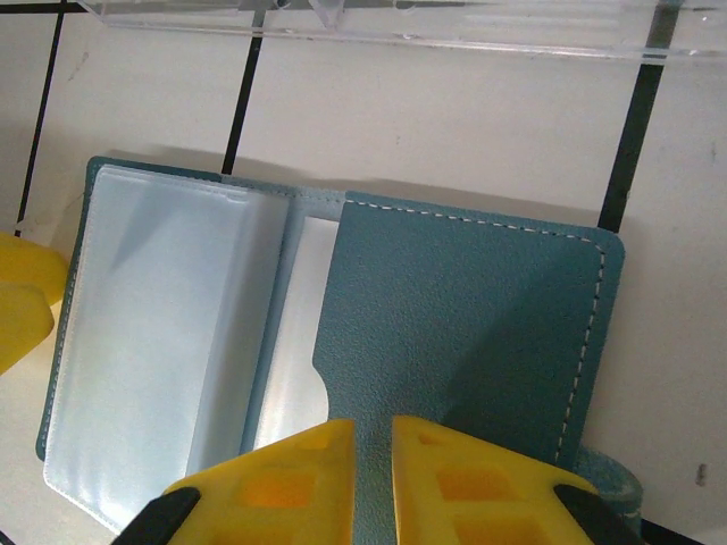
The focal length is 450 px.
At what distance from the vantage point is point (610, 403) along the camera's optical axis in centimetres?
8.5

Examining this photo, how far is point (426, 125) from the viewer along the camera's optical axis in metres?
0.104

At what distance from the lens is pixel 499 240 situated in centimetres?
8.9

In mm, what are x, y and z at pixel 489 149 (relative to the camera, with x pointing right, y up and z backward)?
(27, 28, -98)

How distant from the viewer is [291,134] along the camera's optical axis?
4.74 inches

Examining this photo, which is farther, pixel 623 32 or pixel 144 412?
pixel 144 412

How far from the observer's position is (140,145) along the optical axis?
146 millimetres

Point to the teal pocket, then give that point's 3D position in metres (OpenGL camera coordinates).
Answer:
[466, 318], at (0.021, -0.008, -0.090)

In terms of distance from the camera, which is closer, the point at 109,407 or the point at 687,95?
the point at 687,95

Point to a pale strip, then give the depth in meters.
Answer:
(298, 341), 0.109 meters

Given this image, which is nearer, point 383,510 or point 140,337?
point 383,510

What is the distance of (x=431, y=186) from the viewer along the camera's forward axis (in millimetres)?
103

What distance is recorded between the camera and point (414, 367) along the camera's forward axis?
94 mm

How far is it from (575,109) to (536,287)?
38 mm

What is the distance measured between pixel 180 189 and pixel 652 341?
11.0cm

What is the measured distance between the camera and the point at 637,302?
0.276 ft

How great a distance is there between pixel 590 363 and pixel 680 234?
29mm

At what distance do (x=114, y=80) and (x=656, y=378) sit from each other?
0.591ft

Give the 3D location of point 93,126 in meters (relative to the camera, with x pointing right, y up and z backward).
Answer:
(-0.096, 0.053, -0.157)
